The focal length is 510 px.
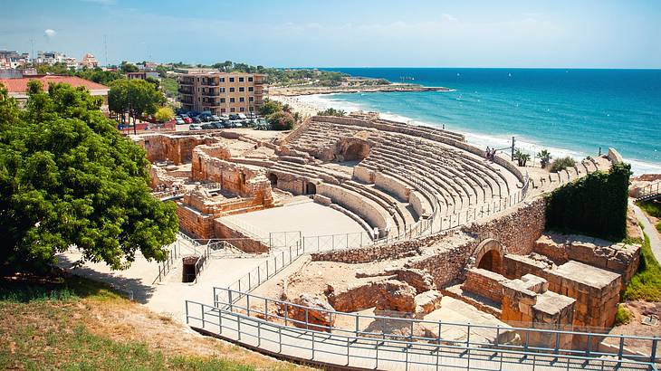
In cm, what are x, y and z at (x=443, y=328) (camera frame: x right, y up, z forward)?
(342, -432, 1537)

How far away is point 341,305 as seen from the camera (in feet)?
58.2

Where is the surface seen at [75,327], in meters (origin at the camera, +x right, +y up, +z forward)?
(-6.32, -3.51, 12.57)

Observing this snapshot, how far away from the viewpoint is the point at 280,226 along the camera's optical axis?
29.6 meters

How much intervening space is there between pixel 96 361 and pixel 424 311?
10621 millimetres

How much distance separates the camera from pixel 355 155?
44.3 metres

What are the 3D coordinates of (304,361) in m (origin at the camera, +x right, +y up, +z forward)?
(-0.64, -4.35, 12.52)

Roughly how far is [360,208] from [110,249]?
1924cm

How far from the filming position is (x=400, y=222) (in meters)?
28.3

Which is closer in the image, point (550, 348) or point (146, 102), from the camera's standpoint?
point (550, 348)

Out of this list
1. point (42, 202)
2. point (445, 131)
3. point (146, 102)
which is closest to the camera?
point (42, 202)

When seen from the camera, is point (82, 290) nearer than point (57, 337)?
No

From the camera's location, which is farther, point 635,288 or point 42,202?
point 635,288

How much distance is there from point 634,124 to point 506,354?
79.4m

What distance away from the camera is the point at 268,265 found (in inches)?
795

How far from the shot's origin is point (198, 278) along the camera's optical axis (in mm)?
18938

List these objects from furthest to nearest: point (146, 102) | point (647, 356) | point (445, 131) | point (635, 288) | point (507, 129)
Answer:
point (507, 129), point (146, 102), point (445, 131), point (635, 288), point (647, 356)

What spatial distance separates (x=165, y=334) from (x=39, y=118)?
1092 cm

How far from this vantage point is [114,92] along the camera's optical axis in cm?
6006

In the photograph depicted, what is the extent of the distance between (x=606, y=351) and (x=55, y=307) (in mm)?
15118

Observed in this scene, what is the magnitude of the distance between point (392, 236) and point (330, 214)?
24.7ft

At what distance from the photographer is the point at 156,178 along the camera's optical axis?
36.0 m

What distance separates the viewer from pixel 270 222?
30.5 metres
